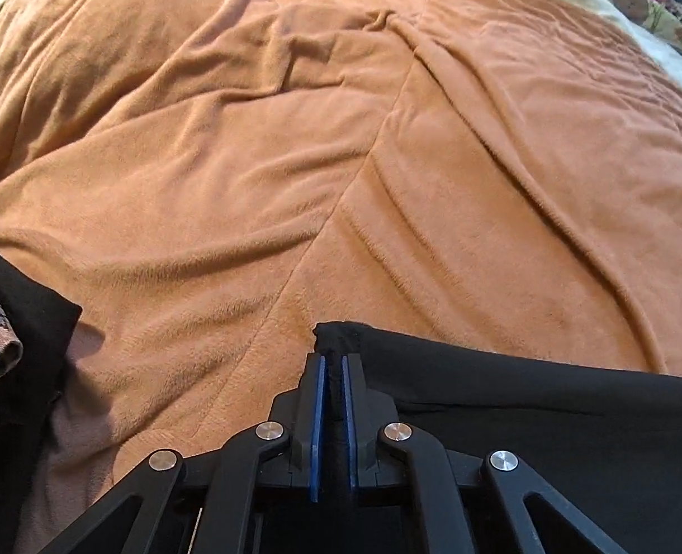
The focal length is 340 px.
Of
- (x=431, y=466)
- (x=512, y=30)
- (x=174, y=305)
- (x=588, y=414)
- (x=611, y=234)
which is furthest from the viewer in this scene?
(x=512, y=30)

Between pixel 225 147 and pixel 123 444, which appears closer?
pixel 123 444

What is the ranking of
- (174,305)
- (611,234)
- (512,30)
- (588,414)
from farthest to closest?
(512,30) → (611,234) → (174,305) → (588,414)

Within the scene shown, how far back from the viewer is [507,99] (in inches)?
8.20

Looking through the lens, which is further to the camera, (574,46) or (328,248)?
(574,46)

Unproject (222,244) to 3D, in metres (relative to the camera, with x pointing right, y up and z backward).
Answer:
(-0.056, 0.015, -0.156)

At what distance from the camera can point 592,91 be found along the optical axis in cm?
23.3

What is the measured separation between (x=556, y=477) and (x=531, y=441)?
0.89 inches

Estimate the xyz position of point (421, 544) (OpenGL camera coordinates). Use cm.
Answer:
(1.4, -4.6, -4.5)

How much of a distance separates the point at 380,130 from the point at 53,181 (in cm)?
23.6

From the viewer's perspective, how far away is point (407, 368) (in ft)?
0.42

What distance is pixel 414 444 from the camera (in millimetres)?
72

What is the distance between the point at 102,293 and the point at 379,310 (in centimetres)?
13.5

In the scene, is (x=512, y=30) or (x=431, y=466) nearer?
(x=431, y=466)

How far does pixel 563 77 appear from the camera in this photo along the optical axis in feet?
0.84

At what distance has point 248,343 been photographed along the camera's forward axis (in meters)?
0.14

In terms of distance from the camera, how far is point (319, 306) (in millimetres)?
150

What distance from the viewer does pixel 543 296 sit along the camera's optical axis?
155 mm

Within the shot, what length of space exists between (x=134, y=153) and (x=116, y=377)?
0.15m

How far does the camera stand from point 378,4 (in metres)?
0.33

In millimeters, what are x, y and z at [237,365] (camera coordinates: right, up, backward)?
(-43, -37, -136)

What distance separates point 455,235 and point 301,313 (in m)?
0.09

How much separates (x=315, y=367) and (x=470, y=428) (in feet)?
0.21
